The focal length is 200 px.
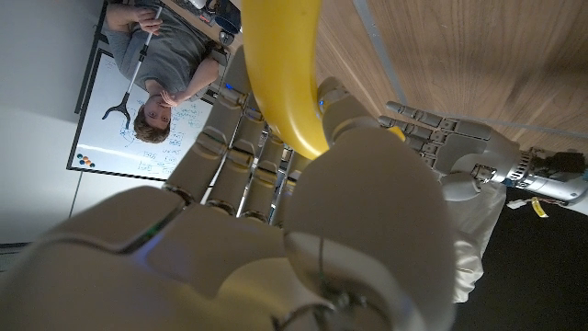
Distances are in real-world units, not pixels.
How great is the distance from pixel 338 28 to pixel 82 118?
70.07 inches

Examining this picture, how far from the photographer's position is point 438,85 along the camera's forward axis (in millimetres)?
420

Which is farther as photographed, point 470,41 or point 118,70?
point 118,70

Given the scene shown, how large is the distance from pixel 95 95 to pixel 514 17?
195.6 cm

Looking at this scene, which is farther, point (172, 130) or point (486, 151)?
point (172, 130)

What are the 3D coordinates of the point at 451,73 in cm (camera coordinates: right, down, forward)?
(29.3, -16.3, 36.9)

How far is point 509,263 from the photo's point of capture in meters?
1.295

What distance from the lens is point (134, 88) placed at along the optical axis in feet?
4.537

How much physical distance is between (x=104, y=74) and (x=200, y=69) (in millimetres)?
726

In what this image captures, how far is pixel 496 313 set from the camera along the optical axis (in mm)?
1281

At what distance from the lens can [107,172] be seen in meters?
1.552

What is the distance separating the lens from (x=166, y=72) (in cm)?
121.9

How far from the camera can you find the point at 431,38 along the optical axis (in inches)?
12.20

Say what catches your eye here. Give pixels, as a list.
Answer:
- banana [280,68]

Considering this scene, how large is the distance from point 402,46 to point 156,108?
134.8cm

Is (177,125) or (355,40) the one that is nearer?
(355,40)

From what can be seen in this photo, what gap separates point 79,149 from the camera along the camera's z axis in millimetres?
1403

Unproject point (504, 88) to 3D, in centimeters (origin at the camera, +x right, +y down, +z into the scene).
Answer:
(37.3, -13.1, 35.3)
